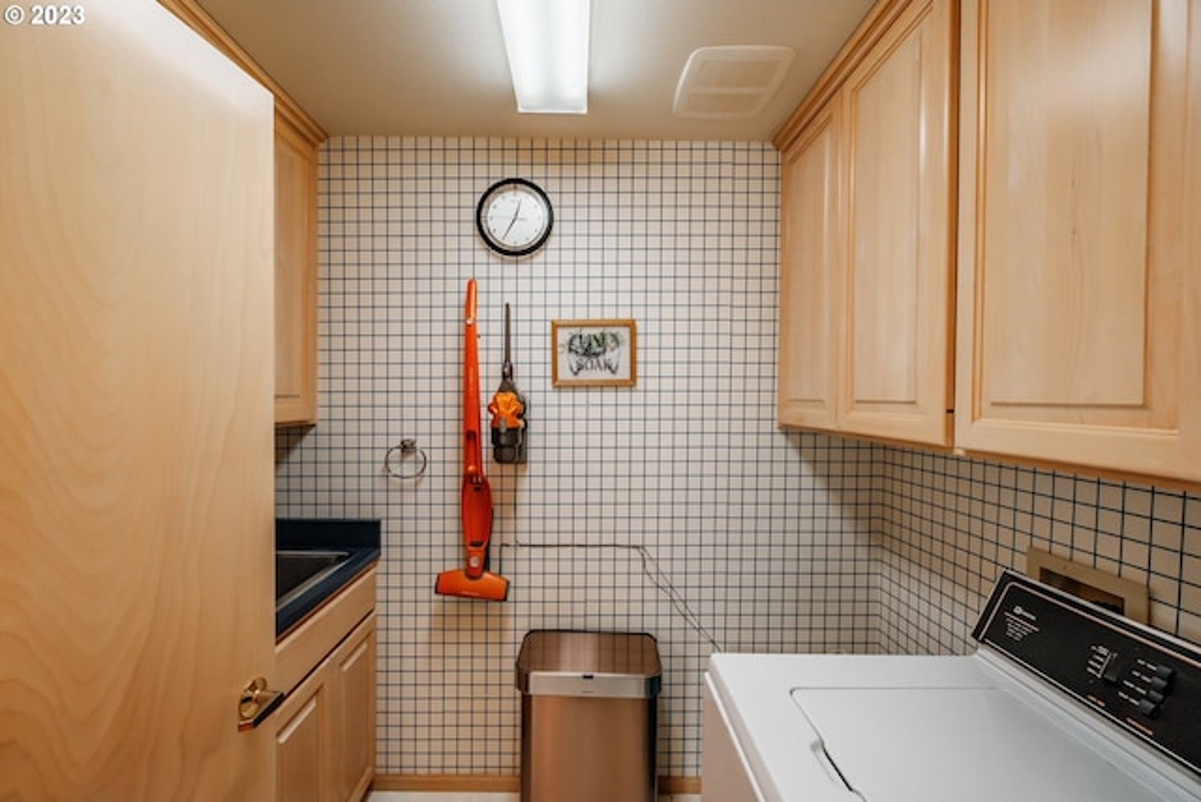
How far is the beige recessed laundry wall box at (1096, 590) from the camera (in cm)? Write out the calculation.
Edge pixels: (1026, 558), (1150, 606)
Physical size ≈ 26.7 cm
Size in pixels = √((1150 - 1026)² + (606 - 558)²) = 133 px
Focal length ≈ 560 px
Distance from the camera = focal length × physical size / size in pixels = 560 × 26.7 / 133 = 112.4 cm
